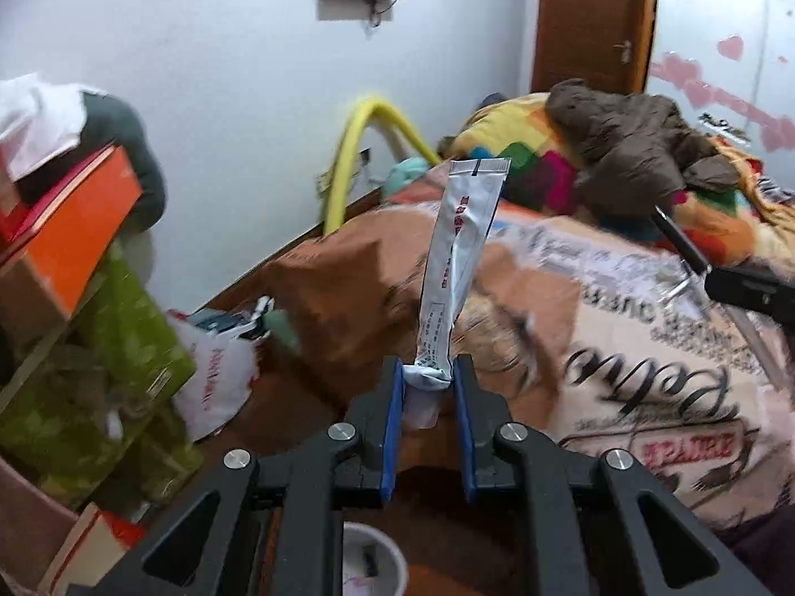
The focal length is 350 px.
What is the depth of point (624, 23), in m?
1.820
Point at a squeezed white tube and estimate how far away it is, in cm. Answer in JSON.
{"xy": [477, 181], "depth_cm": 12.6}
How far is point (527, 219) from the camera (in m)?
0.613
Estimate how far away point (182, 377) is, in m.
0.468
